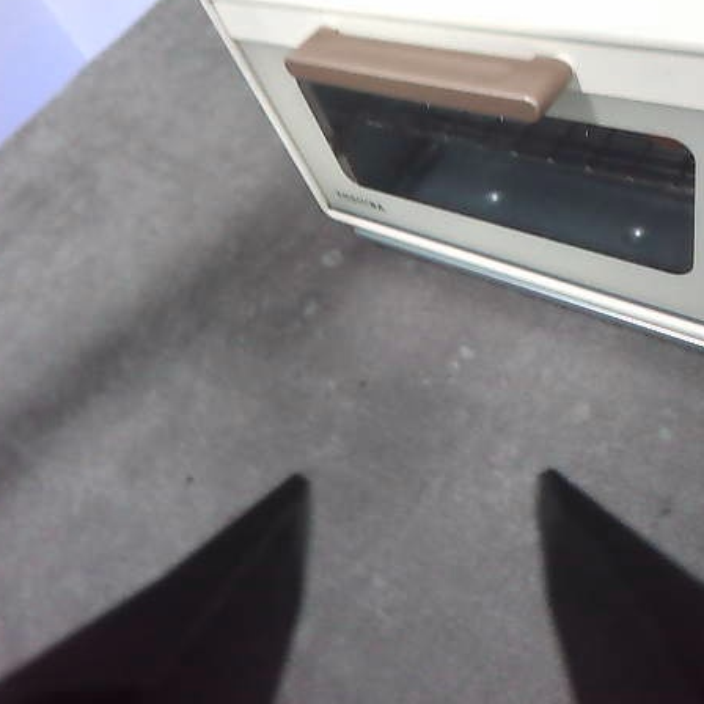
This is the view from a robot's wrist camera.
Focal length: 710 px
For the tool tip to get to the beige handle @ column 498, row 87, move it 30 mm right, 59 mm up and 183 mm forward.
